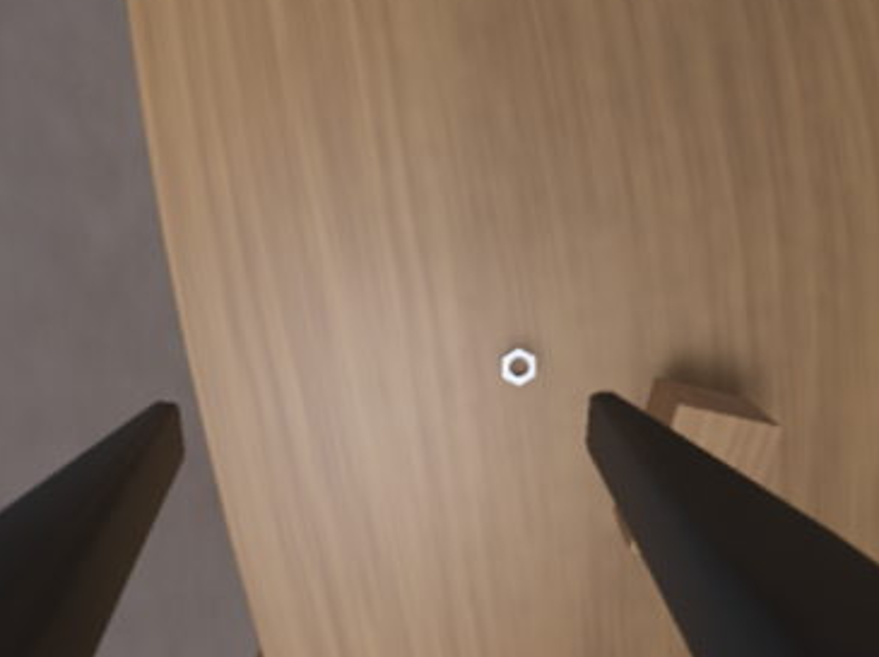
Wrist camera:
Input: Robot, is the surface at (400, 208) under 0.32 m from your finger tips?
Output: yes
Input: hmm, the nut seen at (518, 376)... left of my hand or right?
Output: right
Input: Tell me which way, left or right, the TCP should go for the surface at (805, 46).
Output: right
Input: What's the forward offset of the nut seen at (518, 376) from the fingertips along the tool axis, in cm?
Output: 17.1 cm
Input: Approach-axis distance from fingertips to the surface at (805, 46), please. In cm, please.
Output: 18.0 cm
